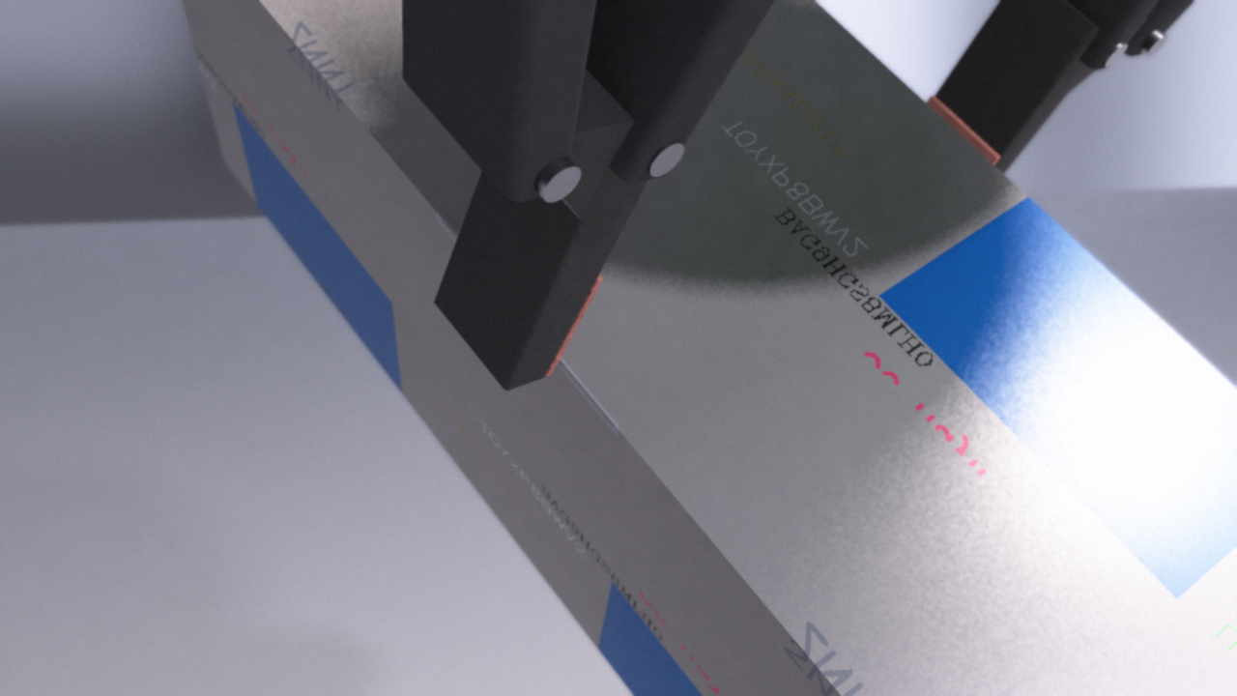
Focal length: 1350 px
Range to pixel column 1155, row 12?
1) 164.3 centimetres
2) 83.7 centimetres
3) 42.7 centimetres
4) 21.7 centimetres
4
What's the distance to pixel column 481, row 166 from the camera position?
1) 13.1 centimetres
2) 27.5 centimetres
1
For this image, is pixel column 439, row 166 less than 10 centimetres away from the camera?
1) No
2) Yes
1
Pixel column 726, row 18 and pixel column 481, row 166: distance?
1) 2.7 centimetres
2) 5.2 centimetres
1
